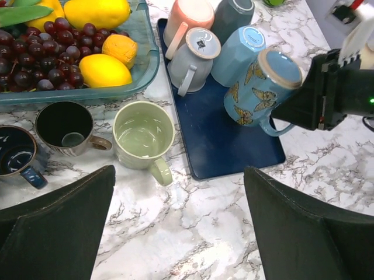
### Relative to my fingertips, how far to the side is the butterfly mug near (257, 89), in centimeters? Use a full sentence.
The lateral move that lines the hand up with the butterfly mug near (257, 89) is 11.6cm right.

### Relative to my fingertips, how far to the side is the green cup near (143, 131), in centimeters? Use a full sentence.
The lateral move that lines the hand up with the green cup near (143, 131) is 7.4cm left.

### Advance the TCP 10cm along its approach direction: would it remain short of the green cup near (143, 131)? (yes/no)
Yes.

### Project the fingertip-to-butterfly mug near (257, 89) vector onto the approach axis: how long is it, in centimeters? Use a full sentence.
The remaining forward travel before the fingers are even with the butterfly mug near (257, 89) is 21.6cm.

